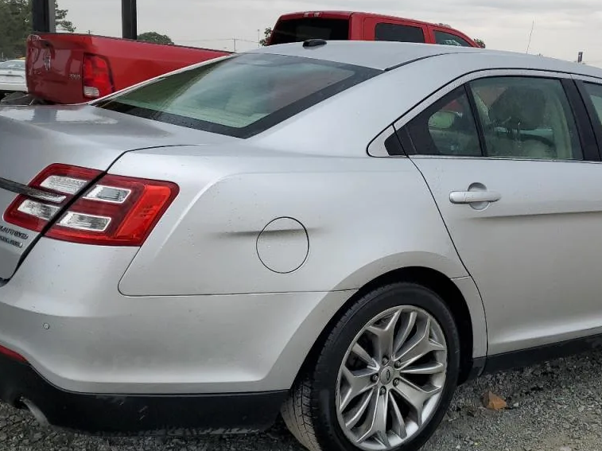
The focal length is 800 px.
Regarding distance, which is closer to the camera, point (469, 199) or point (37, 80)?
point (469, 199)

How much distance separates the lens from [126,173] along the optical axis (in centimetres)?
239

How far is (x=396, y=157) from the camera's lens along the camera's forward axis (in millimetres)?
2849

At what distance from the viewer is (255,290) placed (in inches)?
96.2

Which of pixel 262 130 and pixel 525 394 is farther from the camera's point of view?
pixel 525 394

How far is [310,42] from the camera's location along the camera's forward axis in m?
3.68

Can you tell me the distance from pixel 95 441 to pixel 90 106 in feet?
4.49

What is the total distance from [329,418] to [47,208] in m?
1.11

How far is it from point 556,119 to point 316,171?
1406 mm

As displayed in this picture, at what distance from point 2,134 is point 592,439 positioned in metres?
2.55

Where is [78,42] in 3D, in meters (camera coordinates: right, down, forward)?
(-1.89, -1.56, 7.05)

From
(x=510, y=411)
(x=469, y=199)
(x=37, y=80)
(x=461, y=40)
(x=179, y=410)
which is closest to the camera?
(x=179, y=410)

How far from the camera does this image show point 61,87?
23.8 feet

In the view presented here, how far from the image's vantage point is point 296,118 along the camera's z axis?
2.80 m

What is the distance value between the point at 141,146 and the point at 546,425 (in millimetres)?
2080

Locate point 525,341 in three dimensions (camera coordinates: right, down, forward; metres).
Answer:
(0.93, 0.48, 3.23)

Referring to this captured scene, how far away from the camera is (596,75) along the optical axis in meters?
3.73

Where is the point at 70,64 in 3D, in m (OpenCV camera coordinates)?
(-1.98, -1.39, 7.13)

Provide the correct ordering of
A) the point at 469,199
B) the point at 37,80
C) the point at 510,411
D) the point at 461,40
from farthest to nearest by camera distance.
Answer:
the point at 461,40 → the point at 37,80 → the point at 510,411 → the point at 469,199

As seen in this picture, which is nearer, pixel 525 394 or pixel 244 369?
pixel 244 369

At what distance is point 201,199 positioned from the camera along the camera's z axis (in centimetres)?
238

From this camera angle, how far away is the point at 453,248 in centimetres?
287

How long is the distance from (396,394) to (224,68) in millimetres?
1642
